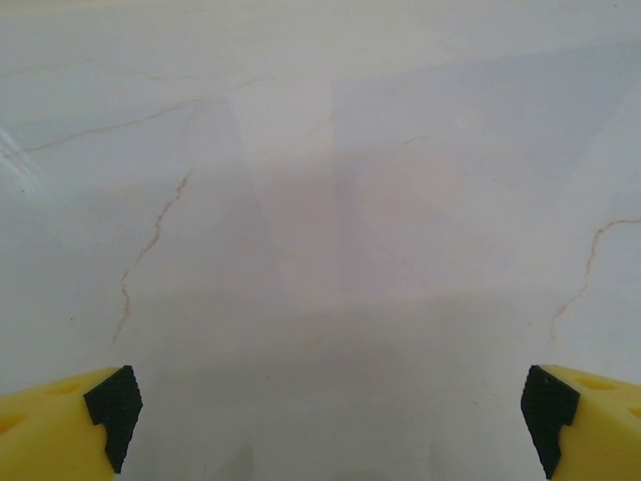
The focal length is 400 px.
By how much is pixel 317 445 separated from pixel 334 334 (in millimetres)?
42

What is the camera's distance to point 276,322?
0.544 ft

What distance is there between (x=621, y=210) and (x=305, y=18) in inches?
10.01

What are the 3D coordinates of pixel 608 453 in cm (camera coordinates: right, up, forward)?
(4.9, -3.7, 6.7)

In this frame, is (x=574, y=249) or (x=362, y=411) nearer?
(x=362, y=411)

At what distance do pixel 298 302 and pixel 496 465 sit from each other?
9.3cm

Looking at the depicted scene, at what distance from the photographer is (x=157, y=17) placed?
32.6cm

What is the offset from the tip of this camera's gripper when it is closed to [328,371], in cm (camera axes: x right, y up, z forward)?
(0.1, -1.6, 6.0)

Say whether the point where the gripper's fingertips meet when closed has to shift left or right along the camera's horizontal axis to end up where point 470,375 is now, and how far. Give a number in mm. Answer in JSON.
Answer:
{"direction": "right", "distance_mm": 55}

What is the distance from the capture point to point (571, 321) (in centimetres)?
15.9

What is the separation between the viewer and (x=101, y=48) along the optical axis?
0.301 meters

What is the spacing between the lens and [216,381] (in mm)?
154

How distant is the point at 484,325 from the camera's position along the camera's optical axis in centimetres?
16.0

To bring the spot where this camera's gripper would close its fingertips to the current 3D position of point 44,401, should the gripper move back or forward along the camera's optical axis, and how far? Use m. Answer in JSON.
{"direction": "back", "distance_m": 0.020}

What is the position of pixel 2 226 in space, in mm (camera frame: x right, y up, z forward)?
(-168, 7, 205)

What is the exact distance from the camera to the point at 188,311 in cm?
17.1

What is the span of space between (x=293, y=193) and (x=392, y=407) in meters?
0.112

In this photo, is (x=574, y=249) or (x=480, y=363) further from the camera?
(x=574, y=249)

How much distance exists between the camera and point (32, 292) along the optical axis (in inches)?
7.16

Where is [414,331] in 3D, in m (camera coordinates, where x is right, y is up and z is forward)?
(0.038, -0.037, 0.160)

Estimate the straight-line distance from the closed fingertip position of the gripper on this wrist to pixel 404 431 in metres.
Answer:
0.064

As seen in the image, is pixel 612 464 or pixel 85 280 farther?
pixel 85 280

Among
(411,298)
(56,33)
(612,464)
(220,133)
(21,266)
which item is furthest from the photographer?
(56,33)

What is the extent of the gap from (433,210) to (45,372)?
0.185 m

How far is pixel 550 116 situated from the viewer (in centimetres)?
22.7

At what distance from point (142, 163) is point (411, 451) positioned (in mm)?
199

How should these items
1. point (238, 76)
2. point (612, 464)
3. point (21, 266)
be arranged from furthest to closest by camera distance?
point (238, 76) > point (21, 266) > point (612, 464)
